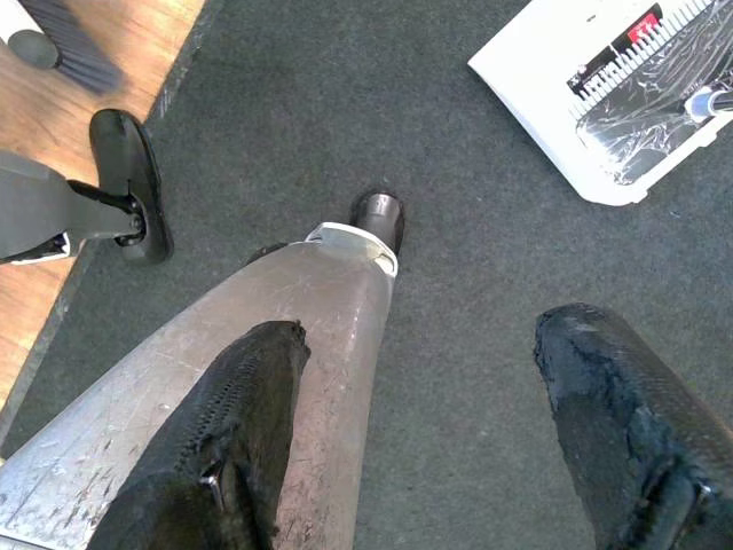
depth of the spot at 600,193 relative to the spot at 131,489, how much more

18.0 inches.

Say how far the spot at 131,489 is from the spot at 523,54.

20.9 inches.

Checking: how far is the spot at 499,338 from the spot at 659,290?

8.2 inches.

Estimate how far from the lens the spot at 523,54 is.

19.0 inches.

